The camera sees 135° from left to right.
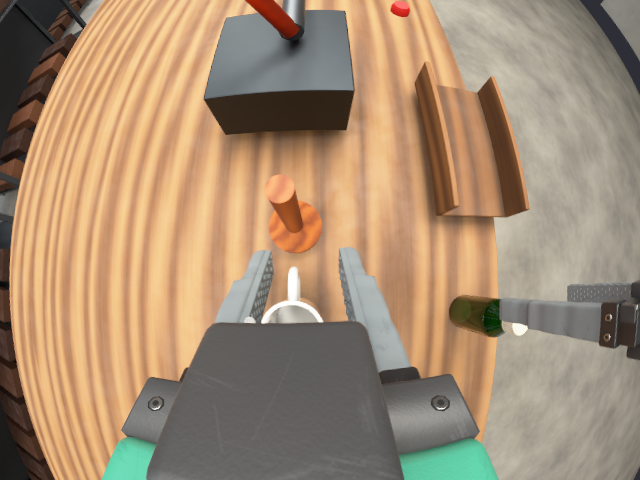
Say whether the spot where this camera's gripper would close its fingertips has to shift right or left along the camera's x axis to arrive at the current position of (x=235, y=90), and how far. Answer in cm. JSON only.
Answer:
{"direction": "left", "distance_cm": 8.5}

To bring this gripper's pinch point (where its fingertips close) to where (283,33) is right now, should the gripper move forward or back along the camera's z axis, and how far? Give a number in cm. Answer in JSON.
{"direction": "forward", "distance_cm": 7.5}

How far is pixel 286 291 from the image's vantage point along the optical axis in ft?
1.119

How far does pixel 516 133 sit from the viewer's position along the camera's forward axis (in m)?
1.258

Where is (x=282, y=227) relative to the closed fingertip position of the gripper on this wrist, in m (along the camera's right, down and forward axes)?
(-0.038, -0.029, 0.166)

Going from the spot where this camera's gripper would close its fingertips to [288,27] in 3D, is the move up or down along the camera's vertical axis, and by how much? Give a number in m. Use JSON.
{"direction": "up", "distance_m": 0.247}

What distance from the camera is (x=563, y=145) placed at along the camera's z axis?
1266 millimetres

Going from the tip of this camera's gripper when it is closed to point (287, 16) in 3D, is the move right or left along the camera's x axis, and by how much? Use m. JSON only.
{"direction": "left", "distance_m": 0.027}

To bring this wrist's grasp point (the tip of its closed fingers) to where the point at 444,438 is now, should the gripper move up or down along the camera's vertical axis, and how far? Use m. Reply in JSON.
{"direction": "down", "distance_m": 0.028}

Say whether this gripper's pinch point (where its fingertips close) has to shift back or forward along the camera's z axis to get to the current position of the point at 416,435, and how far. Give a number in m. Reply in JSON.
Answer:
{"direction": "back", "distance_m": 0.125}

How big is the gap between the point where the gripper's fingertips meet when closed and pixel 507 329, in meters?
0.220

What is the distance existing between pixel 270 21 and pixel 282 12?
1.7cm

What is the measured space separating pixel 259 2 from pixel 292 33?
0.058 metres

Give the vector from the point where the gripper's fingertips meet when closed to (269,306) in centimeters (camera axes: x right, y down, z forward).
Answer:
(-5.6, 7.2, 17.0)

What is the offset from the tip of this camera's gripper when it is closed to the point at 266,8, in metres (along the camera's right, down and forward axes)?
(-0.046, -0.250, 0.036)

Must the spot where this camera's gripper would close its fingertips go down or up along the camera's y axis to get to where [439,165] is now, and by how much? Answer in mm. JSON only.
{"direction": "up", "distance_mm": 108}

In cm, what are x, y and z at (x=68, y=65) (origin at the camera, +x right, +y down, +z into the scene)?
(-69.6, -48.3, 40.4)

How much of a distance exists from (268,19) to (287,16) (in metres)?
0.022

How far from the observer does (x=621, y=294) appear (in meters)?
0.111

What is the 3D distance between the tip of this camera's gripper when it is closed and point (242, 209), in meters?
0.216
